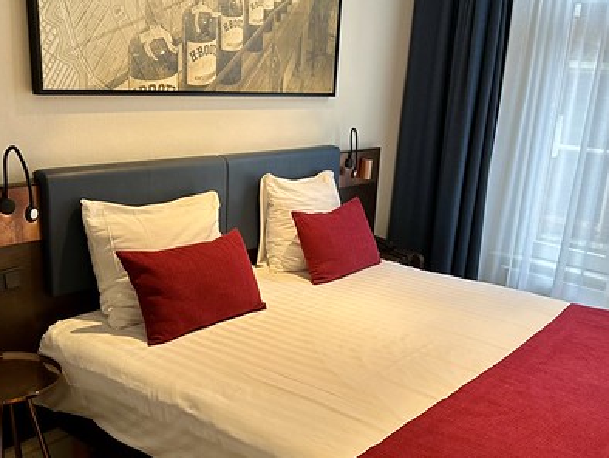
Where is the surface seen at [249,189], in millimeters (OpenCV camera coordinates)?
(-255, -180, 3008)

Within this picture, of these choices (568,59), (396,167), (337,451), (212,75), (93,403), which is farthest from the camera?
(396,167)

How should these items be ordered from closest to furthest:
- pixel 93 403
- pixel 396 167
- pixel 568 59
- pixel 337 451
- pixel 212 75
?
pixel 337 451 → pixel 93 403 → pixel 212 75 → pixel 568 59 → pixel 396 167

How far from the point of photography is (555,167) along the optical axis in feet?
11.7

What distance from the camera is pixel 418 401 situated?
6.13ft

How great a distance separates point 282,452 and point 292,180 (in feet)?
5.84

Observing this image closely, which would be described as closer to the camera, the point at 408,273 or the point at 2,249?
the point at 2,249

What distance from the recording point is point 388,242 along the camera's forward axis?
4.10m

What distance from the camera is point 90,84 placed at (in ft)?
7.88

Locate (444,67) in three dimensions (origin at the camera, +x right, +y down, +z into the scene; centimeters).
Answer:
(84, -96, 385)

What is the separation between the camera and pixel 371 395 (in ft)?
6.20

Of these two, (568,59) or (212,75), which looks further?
(568,59)

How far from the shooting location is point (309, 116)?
3.47 m

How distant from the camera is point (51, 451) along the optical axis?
247 centimetres

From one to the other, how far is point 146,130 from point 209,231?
0.48 metres

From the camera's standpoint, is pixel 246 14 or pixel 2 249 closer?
pixel 2 249

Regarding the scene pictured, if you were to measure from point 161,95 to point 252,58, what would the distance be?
0.54m

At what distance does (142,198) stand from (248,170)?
1.96ft

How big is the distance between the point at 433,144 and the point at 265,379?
2.41m

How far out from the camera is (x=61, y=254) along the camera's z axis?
2.30 meters

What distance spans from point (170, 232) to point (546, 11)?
2.41 m

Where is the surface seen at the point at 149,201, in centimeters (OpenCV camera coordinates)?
(-62, -10, 256)

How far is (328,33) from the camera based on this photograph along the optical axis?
3.38 m
